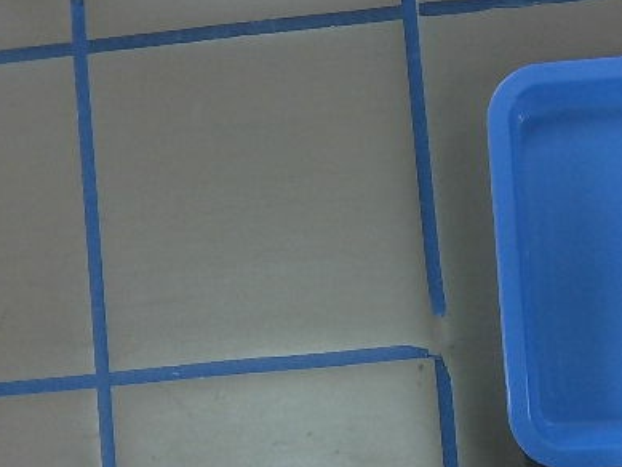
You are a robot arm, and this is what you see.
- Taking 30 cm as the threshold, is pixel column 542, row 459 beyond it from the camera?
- Yes.
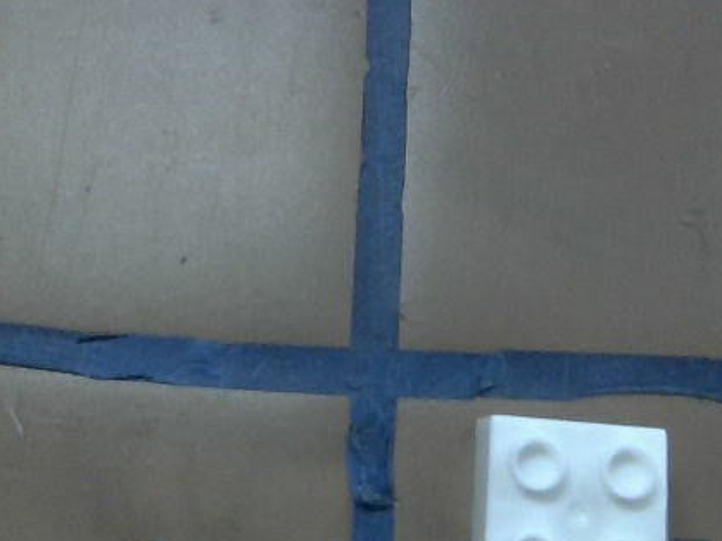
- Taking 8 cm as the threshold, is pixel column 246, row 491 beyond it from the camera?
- Yes.
